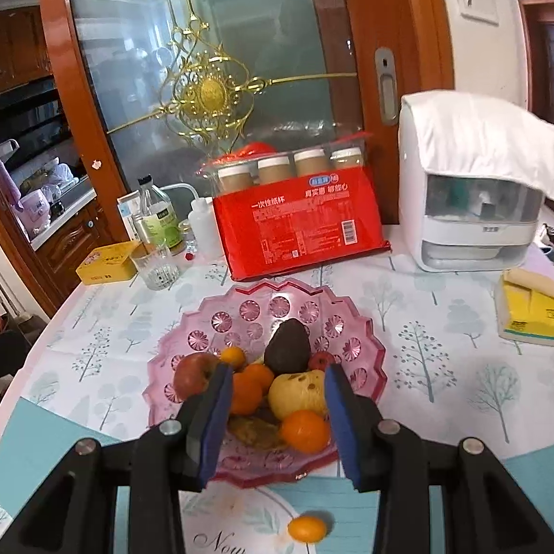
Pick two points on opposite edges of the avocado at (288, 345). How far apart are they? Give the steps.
Real span: about 5.4 cm
Endpoints: (265, 349), (309, 343)
Span in the image = sqrt((309 - 265)^2 + (349 - 343)^2) = 44 px
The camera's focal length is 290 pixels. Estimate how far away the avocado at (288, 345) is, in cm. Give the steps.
Distance = focal length * real span / span in the image = 290 * 5.4 / 44 = 35.6 cm
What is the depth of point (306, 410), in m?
0.25
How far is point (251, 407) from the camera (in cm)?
28.2
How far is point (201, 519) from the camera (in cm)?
24.3
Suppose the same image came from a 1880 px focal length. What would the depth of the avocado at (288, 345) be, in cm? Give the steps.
Distance = focal length * real span / span in the image = 1880 * 5.4 / 44 = 230.7 cm
